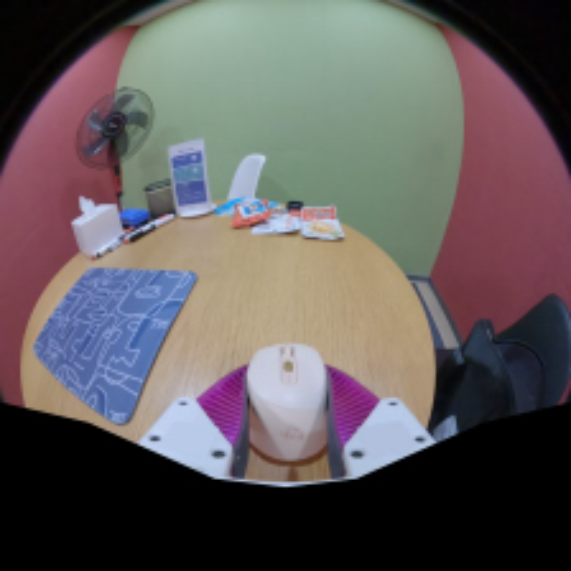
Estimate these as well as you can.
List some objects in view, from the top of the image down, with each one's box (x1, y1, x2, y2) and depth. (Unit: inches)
white sign stand: [168, 140, 217, 217]; 17.5 in
white plastic chair: [227, 153, 265, 199]; 35.7 in
orange snack packet: [232, 199, 270, 227]; 18.3 in
orange snack packet: [301, 206, 336, 222]; 20.0 in
blue box: [120, 209, 150, 227]; 18.2 in
marker pen: [122, 214, 173, 242]; 18.0 in

